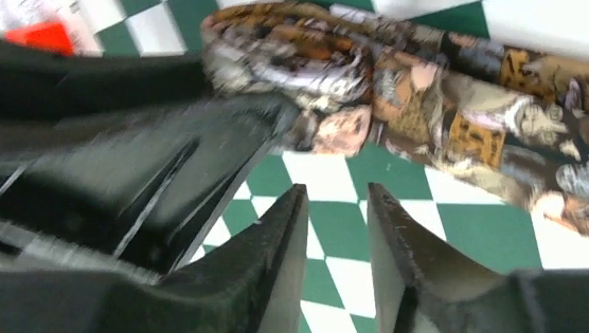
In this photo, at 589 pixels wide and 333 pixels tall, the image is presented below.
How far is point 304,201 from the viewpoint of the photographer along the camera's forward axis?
132 mm

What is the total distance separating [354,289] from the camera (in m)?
0.244

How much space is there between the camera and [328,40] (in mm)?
156

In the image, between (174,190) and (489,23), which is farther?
(174,190)

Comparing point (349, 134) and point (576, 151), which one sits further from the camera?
point (349, 134)

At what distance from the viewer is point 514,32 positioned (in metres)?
0.131

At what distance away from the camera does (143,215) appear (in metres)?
0.162

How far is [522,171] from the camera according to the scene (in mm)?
138

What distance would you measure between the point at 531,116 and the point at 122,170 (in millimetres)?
128

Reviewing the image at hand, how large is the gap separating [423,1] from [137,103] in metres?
0.114

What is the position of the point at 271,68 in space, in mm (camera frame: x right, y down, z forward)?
(-7, -32, 148)

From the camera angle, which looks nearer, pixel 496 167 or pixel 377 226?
pixel 377 226

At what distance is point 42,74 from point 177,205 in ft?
0.222

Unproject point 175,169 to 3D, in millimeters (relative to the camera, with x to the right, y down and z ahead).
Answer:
(-40, 1, 159)

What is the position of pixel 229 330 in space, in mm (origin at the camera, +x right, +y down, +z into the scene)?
(-7, 18, 52)

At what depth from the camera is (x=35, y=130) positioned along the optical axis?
0.144 m

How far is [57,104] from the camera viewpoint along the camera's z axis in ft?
0.581

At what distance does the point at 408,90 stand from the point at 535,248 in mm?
78

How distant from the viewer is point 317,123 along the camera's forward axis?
16.5 centimetres

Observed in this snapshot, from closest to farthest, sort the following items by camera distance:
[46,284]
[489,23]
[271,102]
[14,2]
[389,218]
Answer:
[46,284], [389,218], [489,23], [271,102], [14,2]

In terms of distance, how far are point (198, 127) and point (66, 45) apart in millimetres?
189

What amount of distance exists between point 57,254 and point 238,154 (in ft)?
0.210

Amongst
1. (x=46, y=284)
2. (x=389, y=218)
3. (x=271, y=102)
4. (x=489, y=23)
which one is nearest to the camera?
(x=46, y=284)
